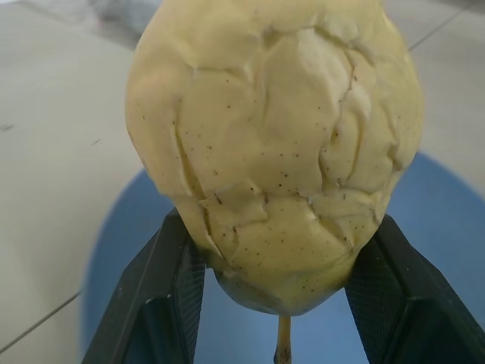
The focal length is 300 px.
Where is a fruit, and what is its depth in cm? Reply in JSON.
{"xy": [273, 152], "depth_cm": 5.5}
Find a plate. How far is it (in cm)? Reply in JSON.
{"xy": [446, 212], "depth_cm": 15.7}
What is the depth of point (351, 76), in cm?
5.6
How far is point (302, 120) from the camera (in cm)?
5.5
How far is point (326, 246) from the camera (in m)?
0.062
